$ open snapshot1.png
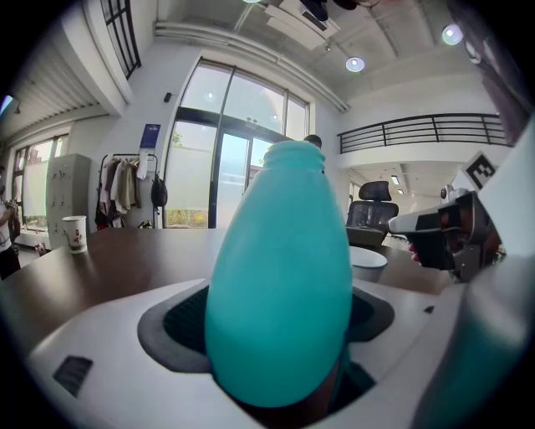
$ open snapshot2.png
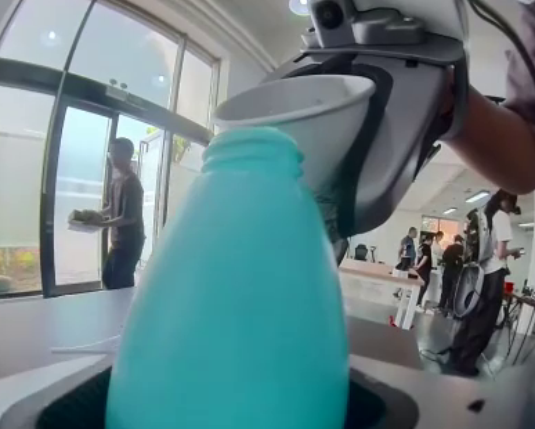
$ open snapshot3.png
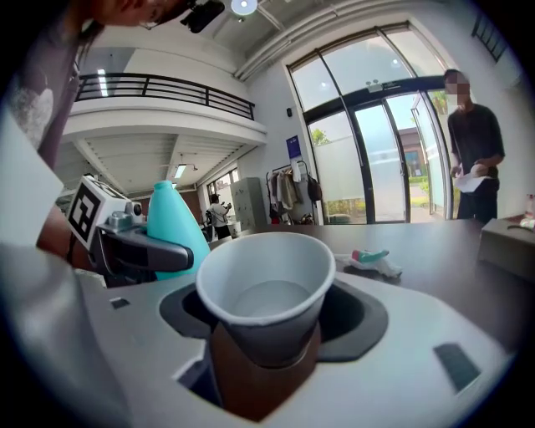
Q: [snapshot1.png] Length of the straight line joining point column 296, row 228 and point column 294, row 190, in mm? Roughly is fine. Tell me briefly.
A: A string stretched from point column 296, row 228 to point column 294, row 190 would measure 22 mm.
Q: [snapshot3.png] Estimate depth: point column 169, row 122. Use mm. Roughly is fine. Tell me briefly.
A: From the lens, point column 169, row 122 is about 1425 mm away.
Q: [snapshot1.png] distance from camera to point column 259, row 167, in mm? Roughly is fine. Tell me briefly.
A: The depth of point column 259, row 167 is 2923 mm.
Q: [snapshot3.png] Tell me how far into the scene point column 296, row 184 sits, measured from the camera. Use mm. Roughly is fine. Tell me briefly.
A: Measured from the camera, point column 296, row 184 is 2470 mm away.
